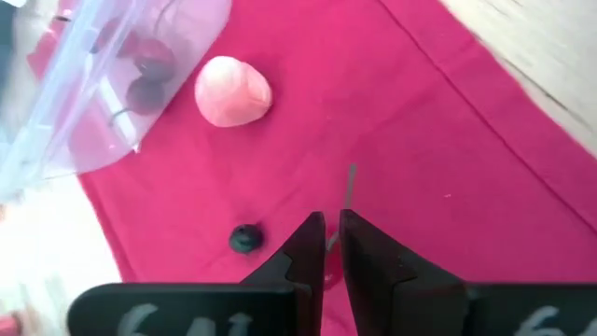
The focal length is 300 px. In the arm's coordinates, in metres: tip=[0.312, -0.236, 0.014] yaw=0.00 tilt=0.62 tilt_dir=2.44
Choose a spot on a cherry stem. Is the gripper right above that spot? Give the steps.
Cherry stem: at (350, 188)
Where the gripper would land: (347, 218)
Gap right in the image: about 0.002 m
Gap up in the image: about 0.013 m
Image right, in the arm's axes = (cos(yaw), sin(yaw)) = (cos(0.00), sin(0.00)) = (1.000, 0.000)
Image up, in the arm's axes = (-sin(yaw), cos(yaw)) = (0.000, 1.000)
Move = gap right * image right + gap up * image up = 0.002 * (1.000, 0.000) + 0.013 * (0.000, 1.000) = (0.002, 0.013) m
New position = tip + move = (0.312, -0.236) + (0.002, 0.013) = (0.314, -0.223) m
Length of the move = sqrt(0.002^2 + 0.013^2) = 0.013 m
Lined up (within 0.02 m)? 0.013 < 0.02, so yes
